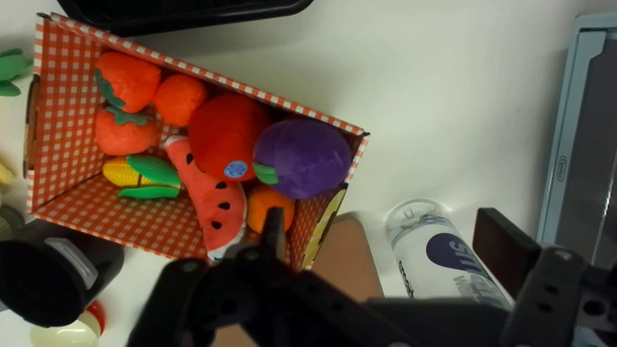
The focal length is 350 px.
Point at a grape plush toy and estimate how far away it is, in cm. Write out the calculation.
Pixel: (302, 153)
Edges: (253, 159), (351, 159)
Size in pixels = 351 − 253 = 98 px
Real size ≈ 8.0 cm
Distance from the camera = focal length × real size / size in pixels = 350 × 8.0 / 98 = 28.6 cm
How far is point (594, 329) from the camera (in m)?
0.115
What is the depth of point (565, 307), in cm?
8.5
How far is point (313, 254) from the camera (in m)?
0.326
